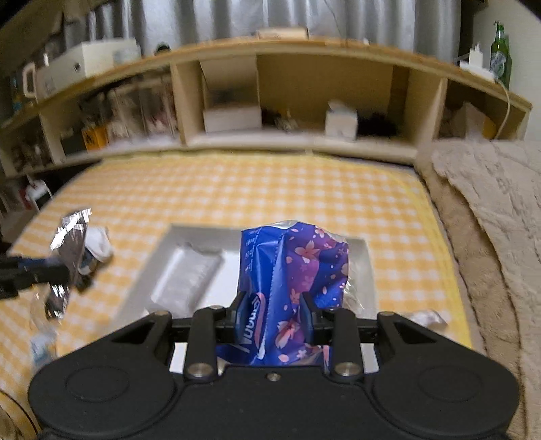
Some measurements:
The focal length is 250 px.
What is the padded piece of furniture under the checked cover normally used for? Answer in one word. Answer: Sleeping
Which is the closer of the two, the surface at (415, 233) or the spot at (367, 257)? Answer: the spot at (367, 257)
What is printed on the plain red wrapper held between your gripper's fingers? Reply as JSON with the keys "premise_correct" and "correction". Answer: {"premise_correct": false, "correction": "The wrapper between the fingers is not plain red; it is dark blue and purple with reddish-pink patches."}
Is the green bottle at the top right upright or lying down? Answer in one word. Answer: Upright
